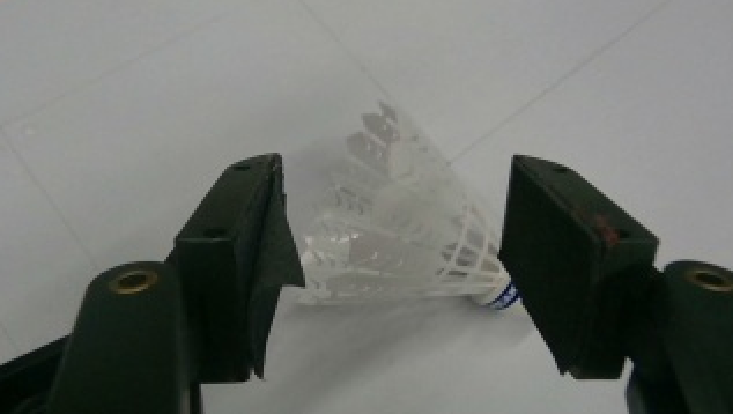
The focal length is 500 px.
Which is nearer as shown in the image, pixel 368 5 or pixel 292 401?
pixel 292 401

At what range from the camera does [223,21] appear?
0.663ft

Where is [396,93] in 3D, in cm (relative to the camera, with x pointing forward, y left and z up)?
(20.2, -1.2, 4.5)

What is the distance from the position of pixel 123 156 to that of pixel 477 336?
13.6 centimetres

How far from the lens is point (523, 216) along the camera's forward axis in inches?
4.18

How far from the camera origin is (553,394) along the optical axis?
164 mm

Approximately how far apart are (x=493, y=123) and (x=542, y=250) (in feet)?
0.375

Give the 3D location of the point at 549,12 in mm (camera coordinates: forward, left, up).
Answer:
(233, -84, 89)

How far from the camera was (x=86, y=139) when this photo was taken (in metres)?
0.174

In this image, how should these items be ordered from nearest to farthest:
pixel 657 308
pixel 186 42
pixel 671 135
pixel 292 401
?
pixel 657 308, pixel 292 401, pixel 186 42, pixel 671 135

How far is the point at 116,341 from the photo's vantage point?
0.064 m

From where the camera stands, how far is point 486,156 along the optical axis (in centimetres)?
19.7

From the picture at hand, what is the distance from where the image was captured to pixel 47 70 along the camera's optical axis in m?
0.182

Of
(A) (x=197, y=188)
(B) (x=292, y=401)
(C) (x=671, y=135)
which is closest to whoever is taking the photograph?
(B) (x=292, y=401)

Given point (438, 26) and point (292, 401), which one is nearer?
point (292, 401)

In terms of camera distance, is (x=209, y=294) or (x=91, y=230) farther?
(x=91, y=230)

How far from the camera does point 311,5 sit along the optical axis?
0.212 m

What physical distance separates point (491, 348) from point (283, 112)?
11.3 cm

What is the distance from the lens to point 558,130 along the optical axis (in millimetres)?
208

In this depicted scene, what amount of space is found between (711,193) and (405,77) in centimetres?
13.6

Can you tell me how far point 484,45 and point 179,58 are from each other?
0.126 meters

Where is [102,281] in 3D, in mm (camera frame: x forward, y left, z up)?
(76, 40, -11)

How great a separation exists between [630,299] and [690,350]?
0.058 feet
